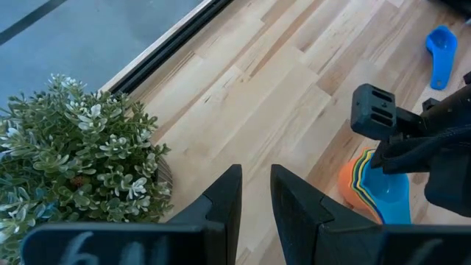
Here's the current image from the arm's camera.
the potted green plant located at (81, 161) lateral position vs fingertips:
Left 121 mm.
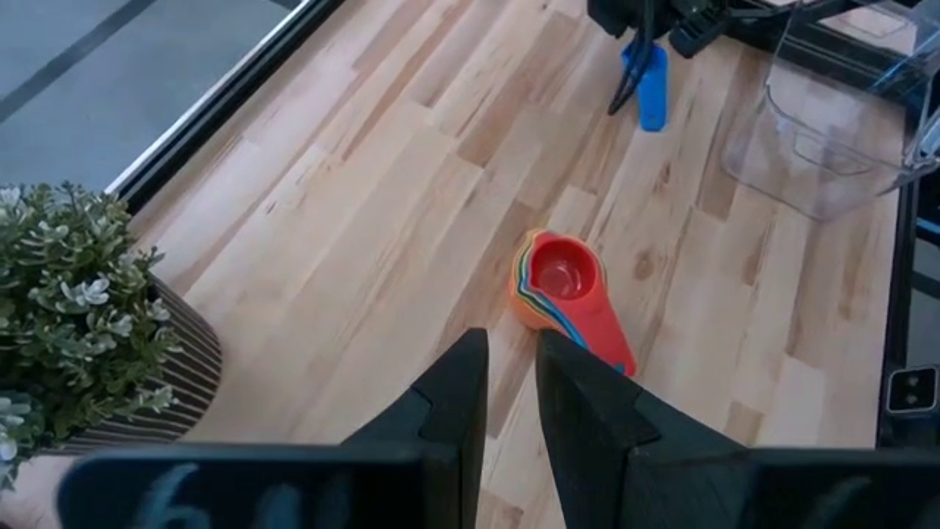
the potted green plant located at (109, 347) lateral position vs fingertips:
Left 202 mm.
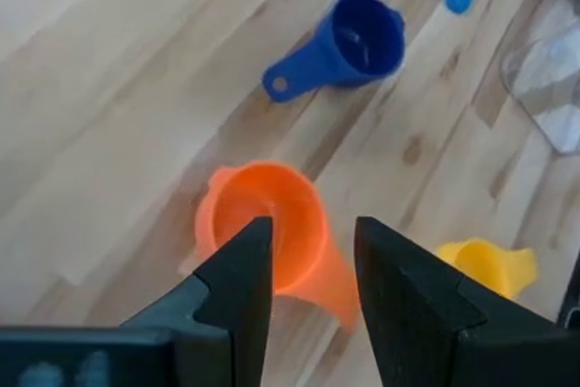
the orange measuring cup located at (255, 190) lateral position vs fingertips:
Left 28 mm.
